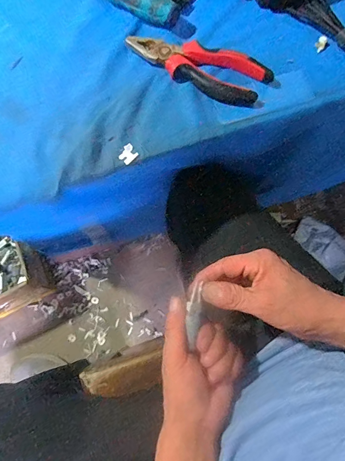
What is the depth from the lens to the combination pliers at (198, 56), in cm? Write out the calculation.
Edges: (125, 43), (280, 84)
Real size parallel to the image plane ≈ 18.0 cm
Size in pixels = √((280 − 125)² + (84 − 43)²) = 160 px
Focal length ≈ 340 px
Depth = focal length × real size / size in pixels = 340 × 18.0 / 160 = 38.2 cm
